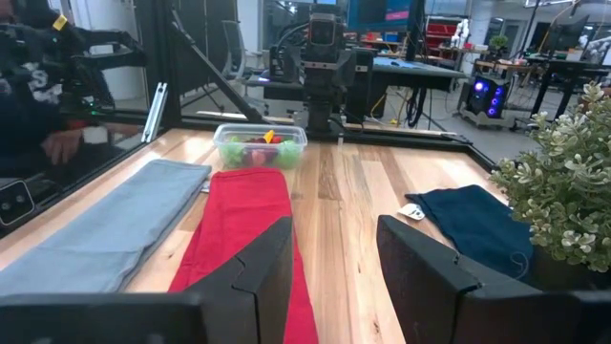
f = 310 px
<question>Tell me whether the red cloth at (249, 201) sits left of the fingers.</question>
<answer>Yep.</answer>
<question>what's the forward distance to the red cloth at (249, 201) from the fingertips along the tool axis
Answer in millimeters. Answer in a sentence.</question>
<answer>Along the gripper's pointing direction, the red cloth at (249, 201) lies ahead of the fingertips by 310 mm.</answer>
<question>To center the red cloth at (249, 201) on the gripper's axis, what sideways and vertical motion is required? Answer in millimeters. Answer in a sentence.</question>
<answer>To center the red cloth at (249, 201) on the tool axis, the gripper moves 94 mm to the left and 139 mm down.</answer>
